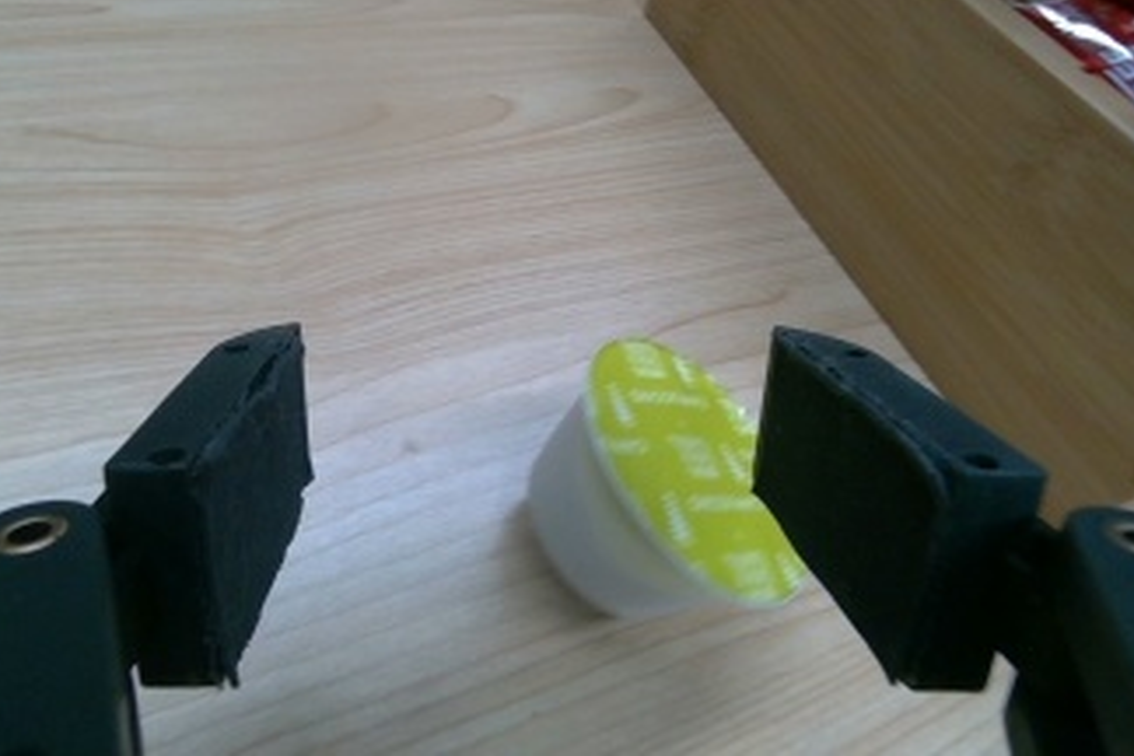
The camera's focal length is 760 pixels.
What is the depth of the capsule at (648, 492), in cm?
12.9
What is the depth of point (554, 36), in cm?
27.8
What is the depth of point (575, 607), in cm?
15.1
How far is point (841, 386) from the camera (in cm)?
7.5
